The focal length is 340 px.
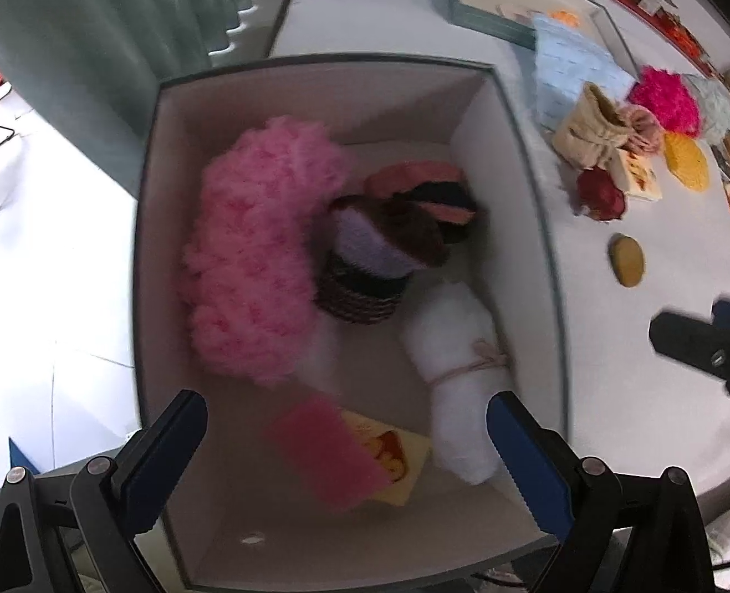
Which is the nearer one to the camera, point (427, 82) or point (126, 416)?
point (427, 82)

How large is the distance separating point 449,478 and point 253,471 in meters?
0.140

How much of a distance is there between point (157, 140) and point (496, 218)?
205 millimetres

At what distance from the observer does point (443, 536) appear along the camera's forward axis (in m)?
0.161

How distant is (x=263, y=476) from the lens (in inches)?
8.10

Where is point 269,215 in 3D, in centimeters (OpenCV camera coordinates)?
(-4.9, -4.2, 16.9)

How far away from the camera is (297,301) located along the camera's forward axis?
177 mm

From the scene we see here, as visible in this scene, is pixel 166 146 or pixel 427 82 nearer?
pixel 166 146

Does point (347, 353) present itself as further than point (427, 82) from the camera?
Yes

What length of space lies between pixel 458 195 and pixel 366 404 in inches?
5.93

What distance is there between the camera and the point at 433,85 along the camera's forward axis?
7.22 inches

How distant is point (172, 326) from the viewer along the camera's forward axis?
0.524ft

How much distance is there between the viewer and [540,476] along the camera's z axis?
0.069 metres

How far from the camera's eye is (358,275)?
7.13 inches

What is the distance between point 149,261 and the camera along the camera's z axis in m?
0.141

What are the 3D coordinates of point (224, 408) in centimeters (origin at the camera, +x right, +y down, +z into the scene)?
(-9.4, 7.6, 20.9)

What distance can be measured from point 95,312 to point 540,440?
101.4cm

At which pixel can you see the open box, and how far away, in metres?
[505, 193], 0.185 metres
